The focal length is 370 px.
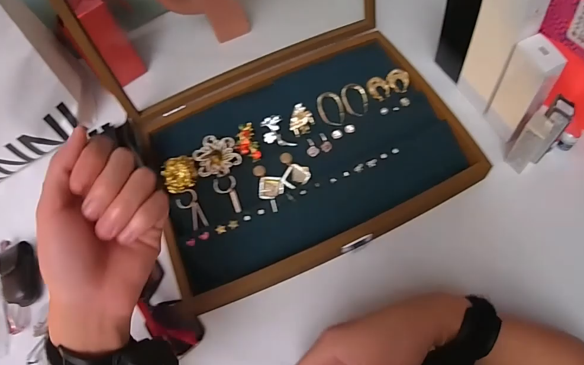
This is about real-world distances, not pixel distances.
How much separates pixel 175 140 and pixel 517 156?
0.405m

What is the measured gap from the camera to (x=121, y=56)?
482 millimetres

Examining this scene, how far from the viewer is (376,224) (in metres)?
0.351

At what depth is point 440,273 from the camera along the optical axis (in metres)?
0.373

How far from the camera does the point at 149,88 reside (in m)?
0.518

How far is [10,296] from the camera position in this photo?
348mm

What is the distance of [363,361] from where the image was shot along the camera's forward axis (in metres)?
0.242

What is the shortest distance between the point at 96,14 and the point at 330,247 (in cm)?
42.9

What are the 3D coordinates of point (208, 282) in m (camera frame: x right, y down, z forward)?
(-0.080, 0.098, 0.338)

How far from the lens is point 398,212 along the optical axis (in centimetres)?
35.6

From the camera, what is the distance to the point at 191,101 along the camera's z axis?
0.446 metres

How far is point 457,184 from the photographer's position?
362 millimetres

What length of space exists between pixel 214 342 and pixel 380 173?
247 mm

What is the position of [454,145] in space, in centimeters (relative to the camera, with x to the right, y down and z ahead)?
(18.9, -4.3, 39.3)

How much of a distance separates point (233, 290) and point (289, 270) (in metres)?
0.057

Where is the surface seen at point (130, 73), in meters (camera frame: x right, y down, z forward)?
(-0.252, -0.172, 0.515)
